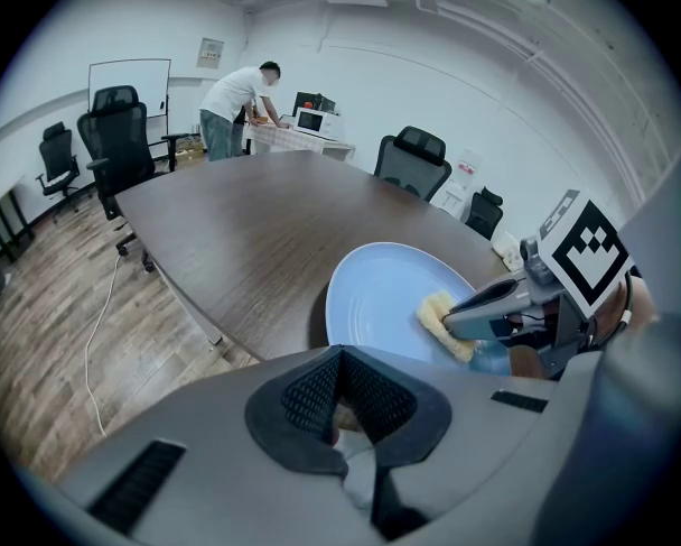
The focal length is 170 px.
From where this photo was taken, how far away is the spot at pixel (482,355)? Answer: That's 0.167 m.
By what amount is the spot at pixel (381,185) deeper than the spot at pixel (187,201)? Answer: It's 0.381 m farther away.
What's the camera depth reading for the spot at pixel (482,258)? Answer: Estimated at 0.448 m.
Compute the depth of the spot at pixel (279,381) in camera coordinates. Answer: Estimated at 0.066 m.
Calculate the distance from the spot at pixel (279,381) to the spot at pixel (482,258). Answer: It comes to 0.620 m.
